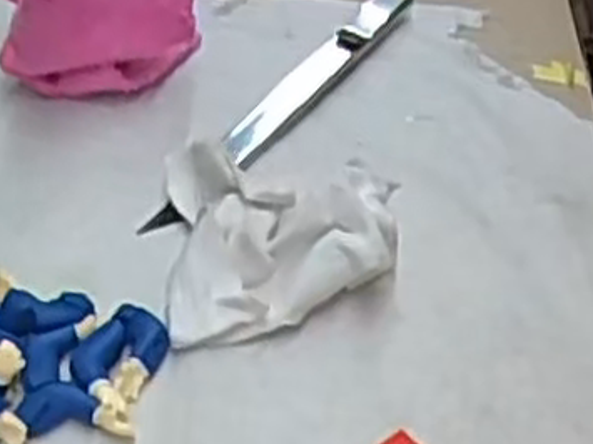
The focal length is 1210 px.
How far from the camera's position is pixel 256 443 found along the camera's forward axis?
284 millimetres

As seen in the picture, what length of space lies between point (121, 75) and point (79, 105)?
0.02m

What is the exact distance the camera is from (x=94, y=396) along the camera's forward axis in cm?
28.5

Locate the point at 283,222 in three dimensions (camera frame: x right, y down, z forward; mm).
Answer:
(-4, 0, 320)

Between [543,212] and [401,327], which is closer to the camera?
[401,327]

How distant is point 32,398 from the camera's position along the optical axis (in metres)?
0.28

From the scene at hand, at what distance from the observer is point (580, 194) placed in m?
0.35

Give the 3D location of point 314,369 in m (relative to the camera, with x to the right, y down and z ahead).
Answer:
(0.005, 0.037, 0.301)

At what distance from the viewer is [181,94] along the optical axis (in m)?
0.38

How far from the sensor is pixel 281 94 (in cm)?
38.6

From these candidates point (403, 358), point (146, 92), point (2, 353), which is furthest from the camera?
point (146, 92)

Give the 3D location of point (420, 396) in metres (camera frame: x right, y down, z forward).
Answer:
(0.030, 0.043, 0.296)

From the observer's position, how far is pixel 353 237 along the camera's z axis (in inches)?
12.39

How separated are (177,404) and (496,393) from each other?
0.08 m

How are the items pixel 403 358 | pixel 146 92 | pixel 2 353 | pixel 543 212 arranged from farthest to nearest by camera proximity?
pixel 146 92 > pixel 543 212 > pixel 403 358 > pixel 2 353

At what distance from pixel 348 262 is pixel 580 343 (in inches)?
2.46

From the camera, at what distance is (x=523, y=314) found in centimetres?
31.8

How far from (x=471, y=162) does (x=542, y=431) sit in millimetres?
101

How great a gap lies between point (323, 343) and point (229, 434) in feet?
0.12

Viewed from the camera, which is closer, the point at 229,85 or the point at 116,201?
the point at 116,201

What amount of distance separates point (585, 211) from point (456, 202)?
3.6 centimetres

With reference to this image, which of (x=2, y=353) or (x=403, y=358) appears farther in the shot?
(x=403, y=358)

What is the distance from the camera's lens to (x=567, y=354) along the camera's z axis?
306 mm
